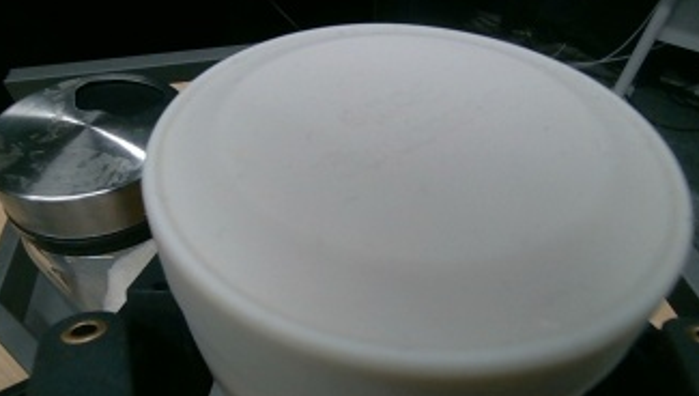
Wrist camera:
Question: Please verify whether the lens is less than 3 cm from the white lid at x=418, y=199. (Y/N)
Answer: N.

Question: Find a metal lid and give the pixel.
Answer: x=72, y=162

